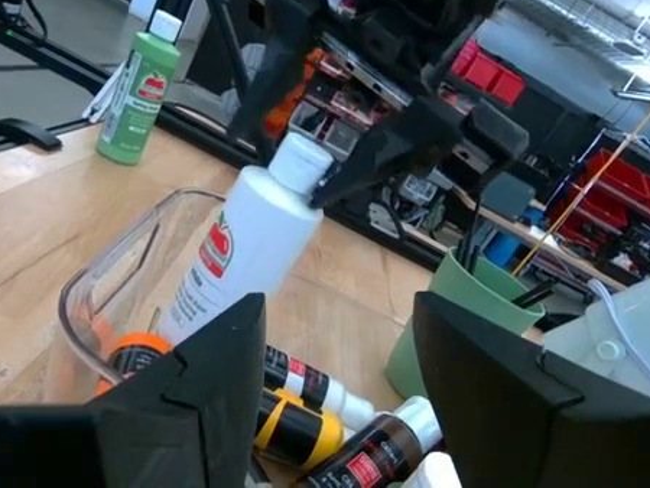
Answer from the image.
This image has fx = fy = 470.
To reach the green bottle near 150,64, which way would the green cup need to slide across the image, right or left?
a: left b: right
a
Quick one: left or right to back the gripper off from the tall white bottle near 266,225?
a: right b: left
a
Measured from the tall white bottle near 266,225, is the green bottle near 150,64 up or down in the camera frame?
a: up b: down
a
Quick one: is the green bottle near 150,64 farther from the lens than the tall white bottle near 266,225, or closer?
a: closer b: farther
b
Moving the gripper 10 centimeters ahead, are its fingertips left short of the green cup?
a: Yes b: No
a
